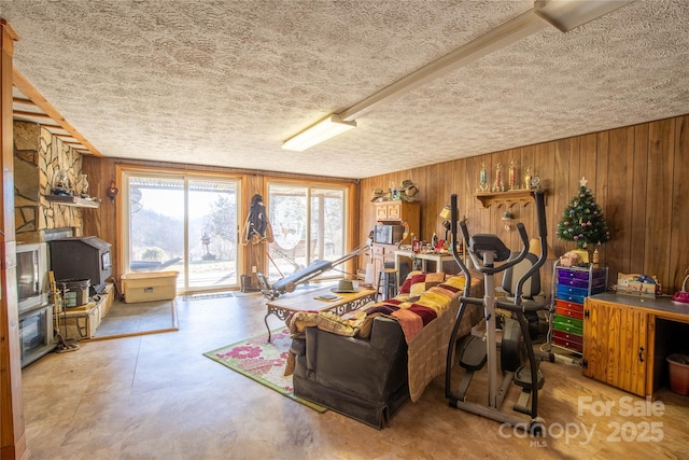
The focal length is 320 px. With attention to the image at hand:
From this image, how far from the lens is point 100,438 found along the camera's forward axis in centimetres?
204

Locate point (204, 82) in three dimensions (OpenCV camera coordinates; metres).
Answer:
(-1.01, -1.06, 2.31)

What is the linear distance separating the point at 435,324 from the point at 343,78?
1960mm

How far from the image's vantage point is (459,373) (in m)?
2.95

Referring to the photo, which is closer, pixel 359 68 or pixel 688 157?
pixel 359 68

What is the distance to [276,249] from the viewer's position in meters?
6.77

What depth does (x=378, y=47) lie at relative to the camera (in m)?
1.82

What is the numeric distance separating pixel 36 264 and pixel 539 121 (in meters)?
5.27

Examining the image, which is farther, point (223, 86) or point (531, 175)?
point (531, 175)

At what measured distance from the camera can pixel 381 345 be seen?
6.91 feet

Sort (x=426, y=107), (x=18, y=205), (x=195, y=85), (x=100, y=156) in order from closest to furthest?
(x=195, y=85) < (x=426, y=107) < (x=18, y=205) < (x=100, y=156)

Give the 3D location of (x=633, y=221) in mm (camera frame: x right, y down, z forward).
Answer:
(2927, -87, 3250)

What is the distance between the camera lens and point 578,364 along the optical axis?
3.08 metres

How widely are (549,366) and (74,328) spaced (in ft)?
16.4

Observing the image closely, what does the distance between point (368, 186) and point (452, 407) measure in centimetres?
543

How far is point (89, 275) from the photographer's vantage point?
157 inches

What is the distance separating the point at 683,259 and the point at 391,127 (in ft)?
9.77

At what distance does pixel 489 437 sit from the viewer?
209 cm

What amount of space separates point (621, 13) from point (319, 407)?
290 centimetres

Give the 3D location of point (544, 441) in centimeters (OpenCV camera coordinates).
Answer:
(128, 135, 206)

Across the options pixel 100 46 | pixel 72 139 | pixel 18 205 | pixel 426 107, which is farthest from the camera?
pixel 72 139

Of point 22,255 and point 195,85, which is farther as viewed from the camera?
point 22,255

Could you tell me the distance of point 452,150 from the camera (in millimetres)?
4492
